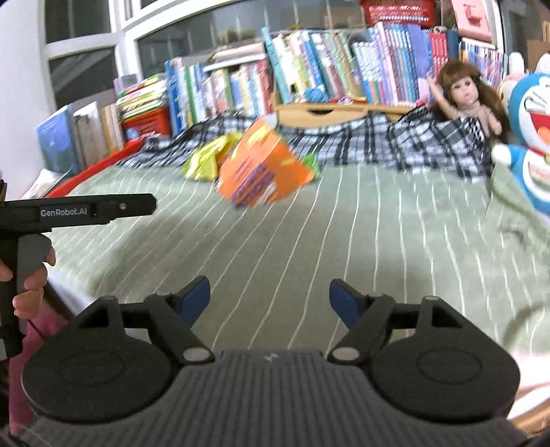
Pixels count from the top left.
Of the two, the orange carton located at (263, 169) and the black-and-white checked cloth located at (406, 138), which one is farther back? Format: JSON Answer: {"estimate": "black-and-white checked cloth"}
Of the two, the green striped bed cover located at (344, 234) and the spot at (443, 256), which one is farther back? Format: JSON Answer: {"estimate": "green striped bed cover located at (344, 234)"}
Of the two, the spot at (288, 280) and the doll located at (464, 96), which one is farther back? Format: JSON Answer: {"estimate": "doll located at (464, 96)"}
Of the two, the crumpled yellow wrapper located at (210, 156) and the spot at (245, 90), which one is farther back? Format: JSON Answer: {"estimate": "spot at (245, 90)"}
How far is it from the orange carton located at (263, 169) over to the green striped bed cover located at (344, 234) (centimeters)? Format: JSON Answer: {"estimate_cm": 13.6}
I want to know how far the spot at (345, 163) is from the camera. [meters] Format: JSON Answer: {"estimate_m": 0.451}
